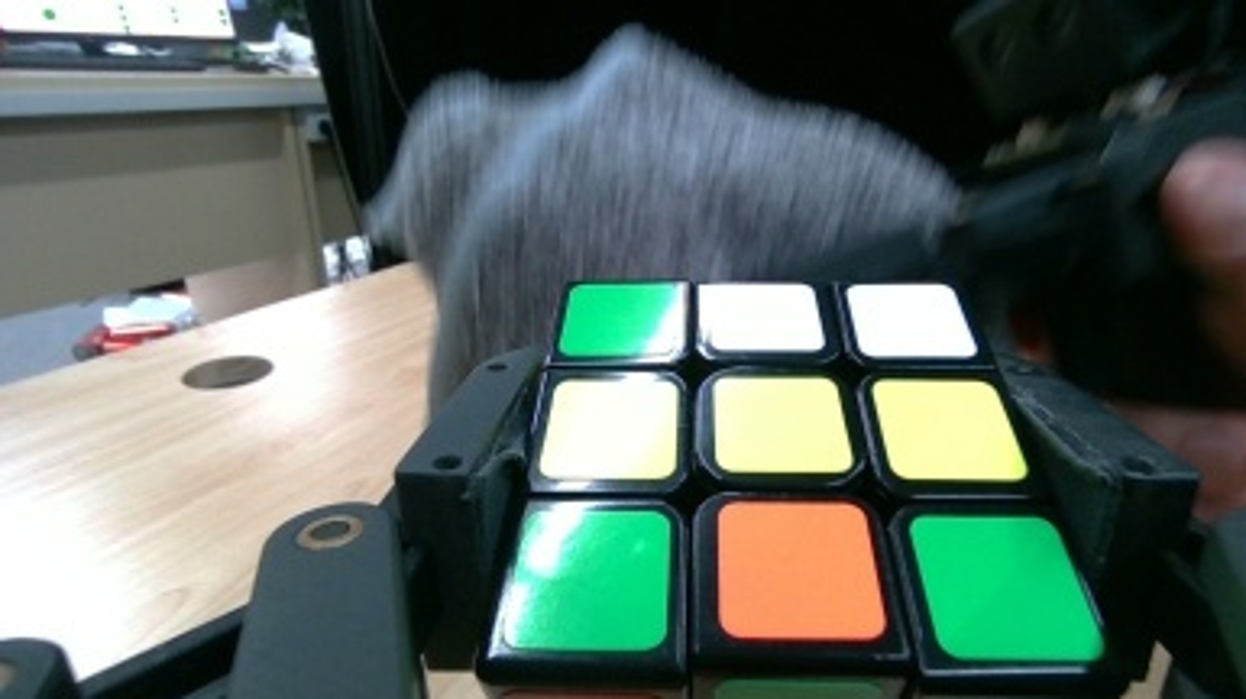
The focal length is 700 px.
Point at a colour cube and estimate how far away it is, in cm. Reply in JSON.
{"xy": [794, 600], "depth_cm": 6.9}
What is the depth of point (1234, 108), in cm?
12.5
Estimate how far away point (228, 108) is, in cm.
151.6
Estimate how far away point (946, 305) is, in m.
0.100
